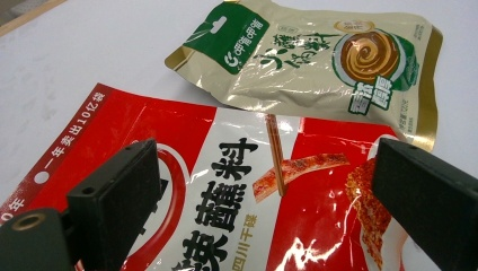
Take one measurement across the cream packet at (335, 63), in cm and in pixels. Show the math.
Real span ≈ 17.5 cm
Endpoints: (194, 32), (434, 85)
Span in pixels = √((434 − 194)² + (85 − 32)²) = 246 px
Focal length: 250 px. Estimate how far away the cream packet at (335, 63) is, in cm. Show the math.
Distance = focal length × real span ÷ span in pixels = 250 × 17.5 ÷ 246 = 17.8 cm
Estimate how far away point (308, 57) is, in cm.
17.9
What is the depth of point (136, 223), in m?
0.077
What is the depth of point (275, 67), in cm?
18.2
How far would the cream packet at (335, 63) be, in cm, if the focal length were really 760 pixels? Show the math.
Distance = focal length × real span ÷ span in pixels = 760 × 17.5 ÷ 246 = 54.1 cm
